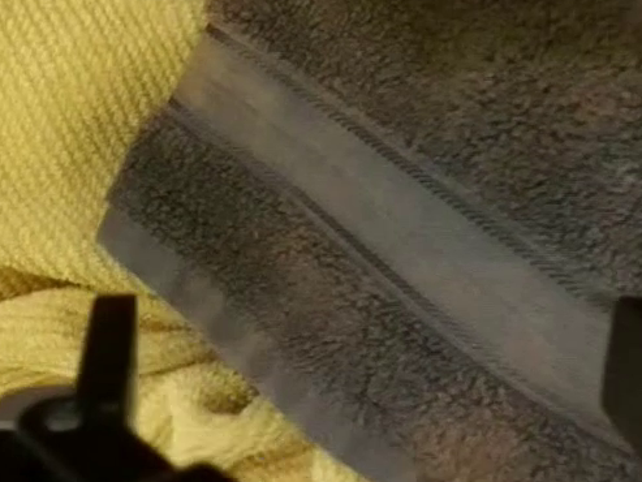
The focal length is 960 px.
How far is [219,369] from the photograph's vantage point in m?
0.334

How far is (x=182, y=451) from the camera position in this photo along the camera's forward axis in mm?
324

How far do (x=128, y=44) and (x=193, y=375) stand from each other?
4.75 inches

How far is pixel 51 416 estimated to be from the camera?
0.376 feet

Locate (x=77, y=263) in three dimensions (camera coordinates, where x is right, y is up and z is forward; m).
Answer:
(-0.089, -0.008, 0.341)

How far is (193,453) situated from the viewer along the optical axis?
0.323m

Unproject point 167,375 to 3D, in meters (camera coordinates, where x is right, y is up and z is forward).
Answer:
(-0.055, -0.048, 0.339)

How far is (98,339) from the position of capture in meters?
0.137

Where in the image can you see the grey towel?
[578, 113]

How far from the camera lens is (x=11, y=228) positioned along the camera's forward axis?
339mm

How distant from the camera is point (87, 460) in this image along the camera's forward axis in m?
0.107

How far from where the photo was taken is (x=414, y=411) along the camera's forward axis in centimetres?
26.0
